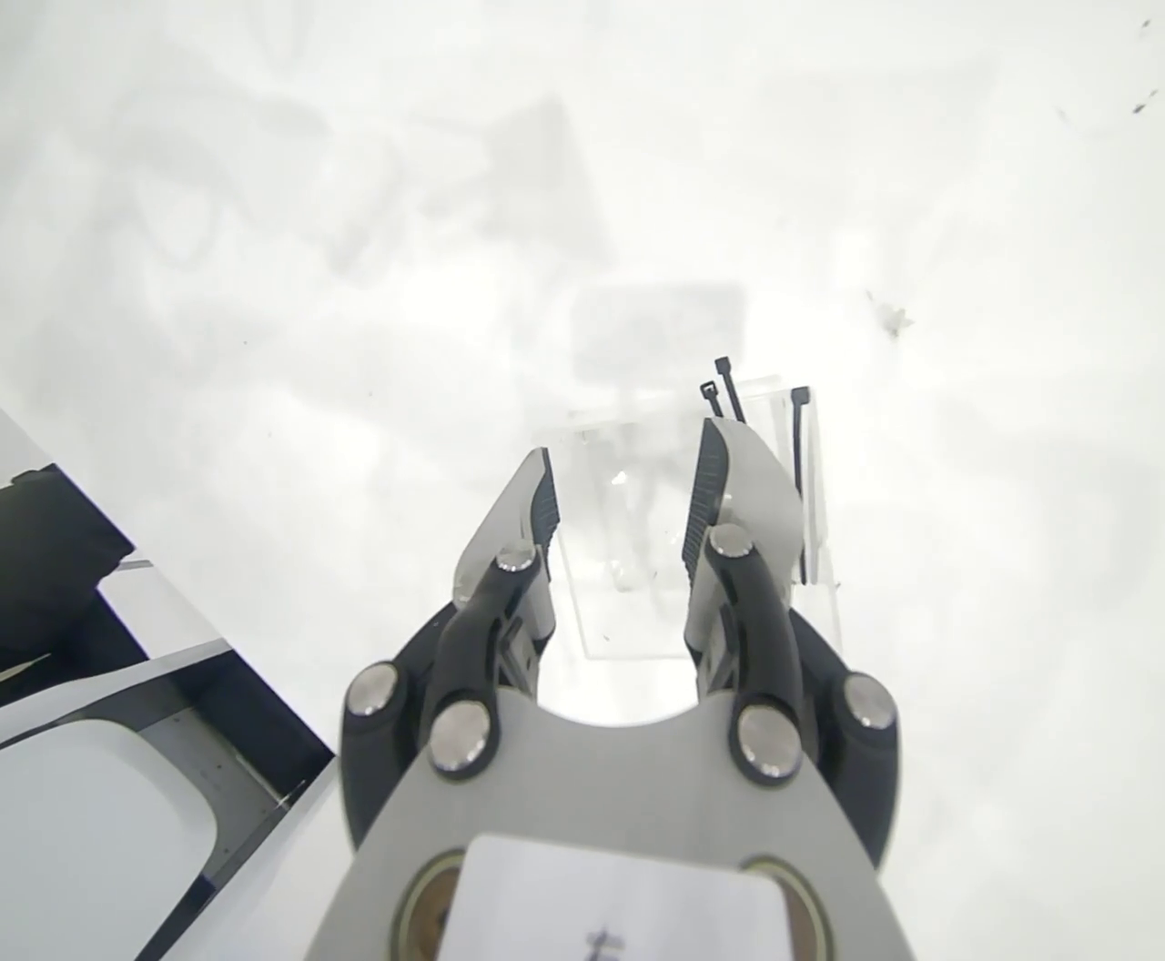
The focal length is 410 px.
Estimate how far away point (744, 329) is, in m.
0.156
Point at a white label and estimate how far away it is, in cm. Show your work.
Location: (619, 902)
Edge pixels: (453, 898), (785, 898)
Size in pixels = 785 − 453 = 332 px
Real size ≈ 3.6 cm
Depth = focal length × real size ÷ size in pixels = 410 × 3.6 ÷ 332 = 4.4 cm
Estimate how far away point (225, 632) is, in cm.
27.0
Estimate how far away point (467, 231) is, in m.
0.172
